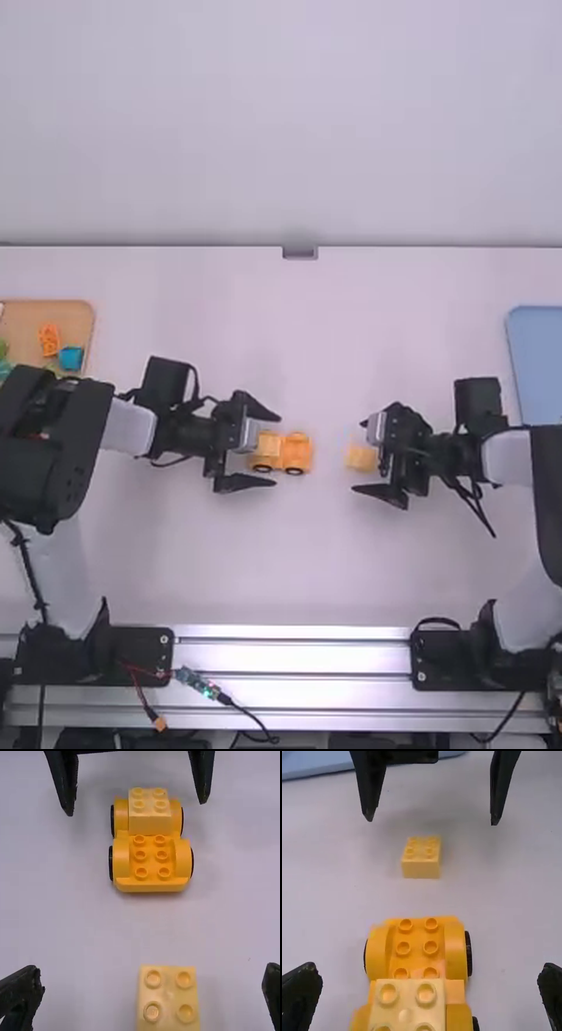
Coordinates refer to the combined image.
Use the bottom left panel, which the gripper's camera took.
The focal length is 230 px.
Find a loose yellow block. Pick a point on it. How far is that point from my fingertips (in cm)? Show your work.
Where the fingertips would meet: pixel (152, 977), depth ≈ 9.5 cm
Loose yellow block: pixel (167, 999), depth ≈ 11.8 cm
Forward = object depth - fingertip depth = 11.8 - 9.5 = 2.3 cm
Right of the fingertips ≈ 0.8 cm
Down from the fingertips ≈ 2.0 cm
Total distance = √(forward² + right² + down²) = √(2.3² + 0.8² + 2.0²) = 3.2 cm
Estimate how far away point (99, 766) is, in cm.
26.8
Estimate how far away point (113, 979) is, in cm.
14.2
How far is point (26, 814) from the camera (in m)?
0.215
